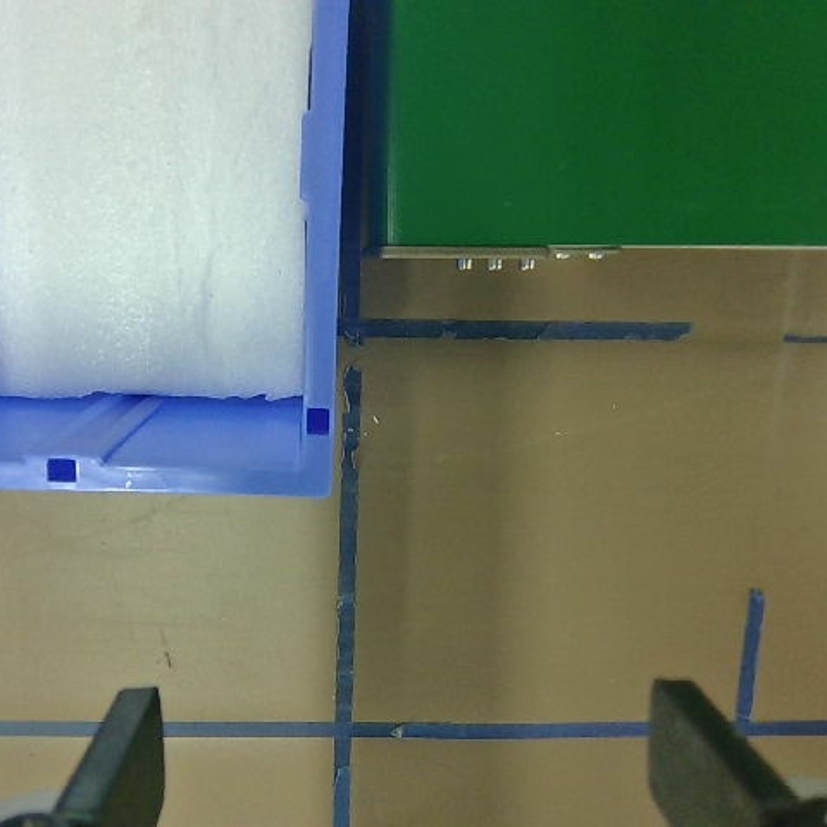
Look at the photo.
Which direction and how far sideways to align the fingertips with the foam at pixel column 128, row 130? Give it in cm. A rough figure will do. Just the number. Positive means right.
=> -11
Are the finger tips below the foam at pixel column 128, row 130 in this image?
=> yes
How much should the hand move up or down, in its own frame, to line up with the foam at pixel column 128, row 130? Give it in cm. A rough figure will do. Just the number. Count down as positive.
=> -17
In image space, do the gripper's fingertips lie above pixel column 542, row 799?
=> yes
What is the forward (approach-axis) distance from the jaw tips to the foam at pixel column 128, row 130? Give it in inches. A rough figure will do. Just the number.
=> 9
